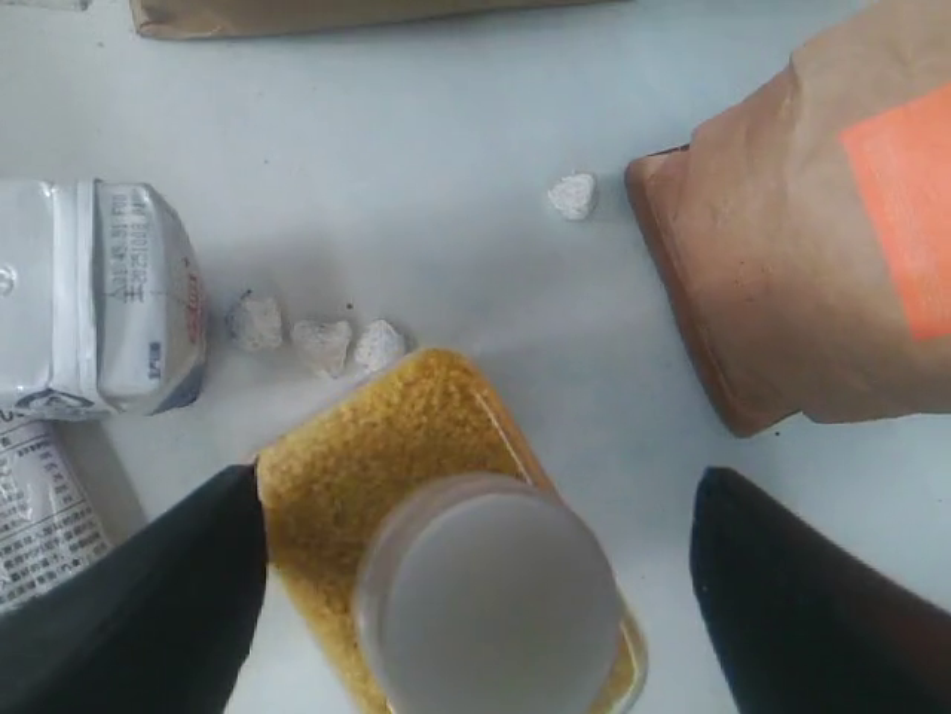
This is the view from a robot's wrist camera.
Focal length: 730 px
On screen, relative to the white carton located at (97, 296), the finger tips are lower.
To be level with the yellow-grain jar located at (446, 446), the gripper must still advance 1.3 cm.
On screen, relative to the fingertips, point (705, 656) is lower.
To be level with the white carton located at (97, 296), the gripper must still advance 3.9 cm.
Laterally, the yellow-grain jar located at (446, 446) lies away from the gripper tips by 0.6 cm left.
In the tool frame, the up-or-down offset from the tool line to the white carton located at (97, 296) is 2.5 cm up.
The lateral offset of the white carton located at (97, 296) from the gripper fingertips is 7.7 cm left.
